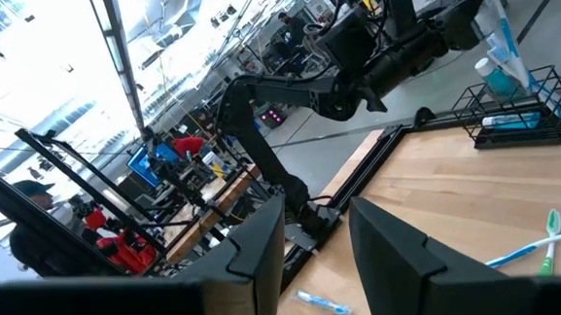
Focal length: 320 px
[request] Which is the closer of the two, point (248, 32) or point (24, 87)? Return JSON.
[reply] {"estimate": "point (24, 87)"}
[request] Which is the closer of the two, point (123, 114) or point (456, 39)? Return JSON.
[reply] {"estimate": "point (456, 39)"}
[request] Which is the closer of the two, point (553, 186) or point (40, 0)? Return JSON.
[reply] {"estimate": "point (553, 186)"}
